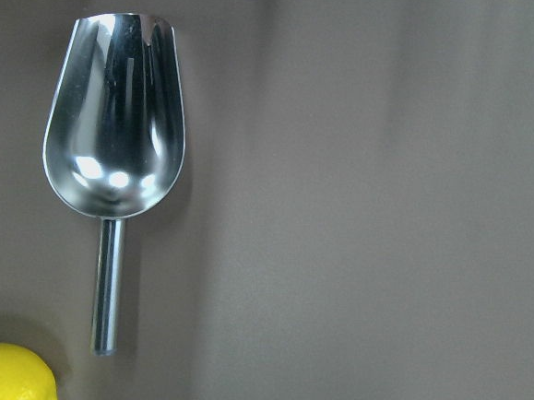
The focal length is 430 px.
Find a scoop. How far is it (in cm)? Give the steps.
Pixel: (114, 134)
Edges: (44, 169), (167, 193)
Size in pixels = √((167 - 44)² + (193 - 169)²) = 125 px
True size ≈ 8.5 cm
Depth = focal length · true size / size in pixels = 430 · 8.5 / 125 = 29.2 cm
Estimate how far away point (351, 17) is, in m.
0.307
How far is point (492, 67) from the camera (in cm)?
30.7
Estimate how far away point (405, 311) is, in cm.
33.8
